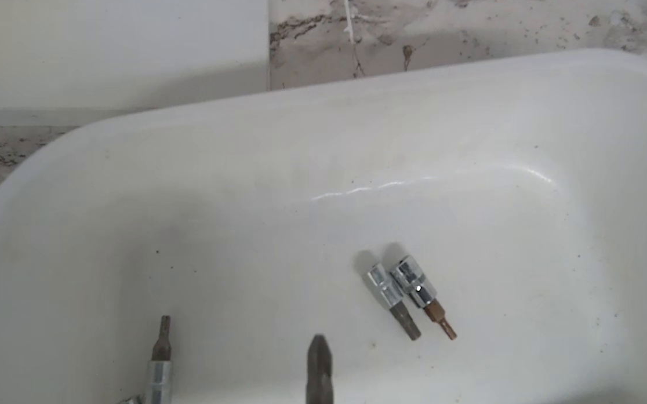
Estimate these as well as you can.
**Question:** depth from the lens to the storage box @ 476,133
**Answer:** Close to 158 mm.

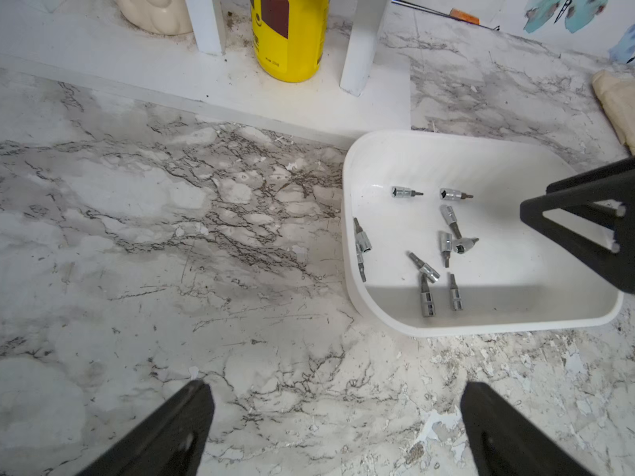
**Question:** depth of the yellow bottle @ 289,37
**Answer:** Close to 250 mm.

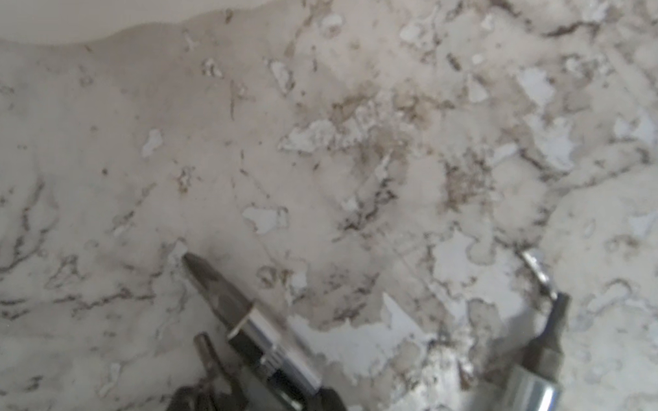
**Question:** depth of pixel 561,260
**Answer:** Close to 108 mm.

